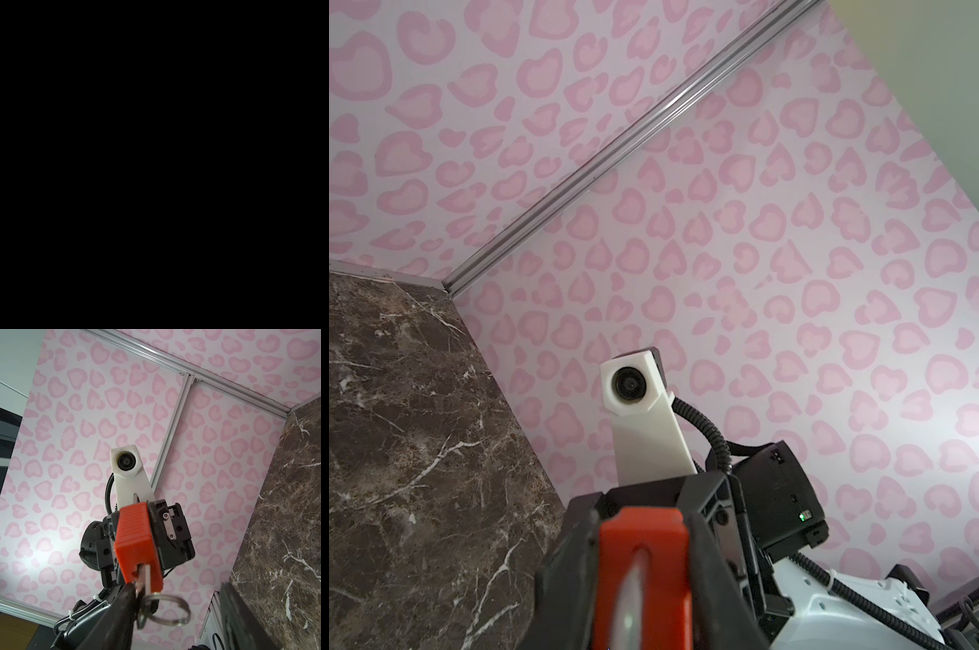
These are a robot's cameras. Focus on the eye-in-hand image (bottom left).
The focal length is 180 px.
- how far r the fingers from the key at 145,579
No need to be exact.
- approximately 18 millimeters
